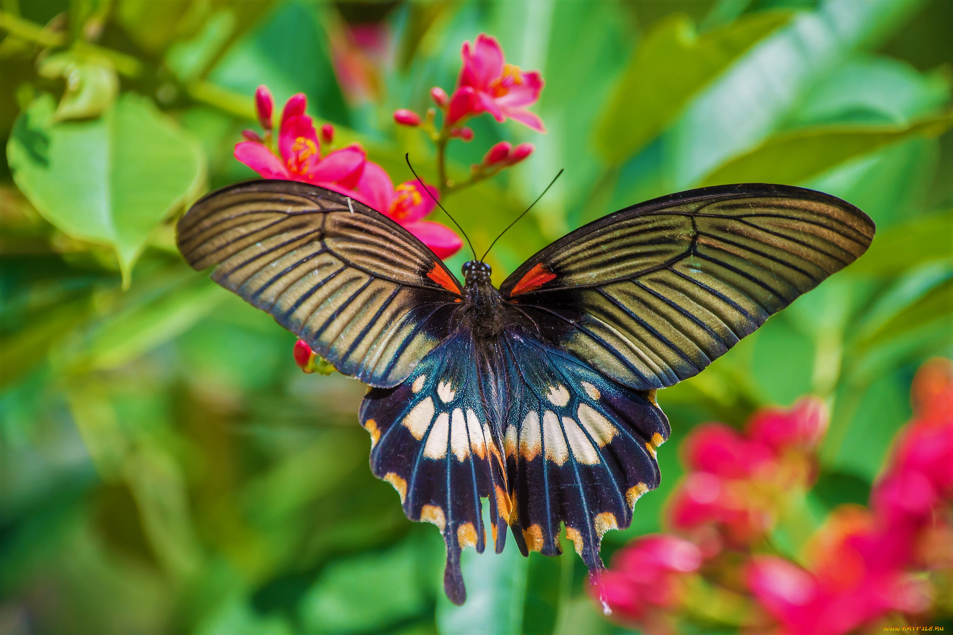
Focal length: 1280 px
Query: Order the green leaf at pixel 672,76 and the pink flower cluster at pixel 339,170 by distance to the camera: which is closest? Format: JSON
Result: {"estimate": "pink flower cluster"}
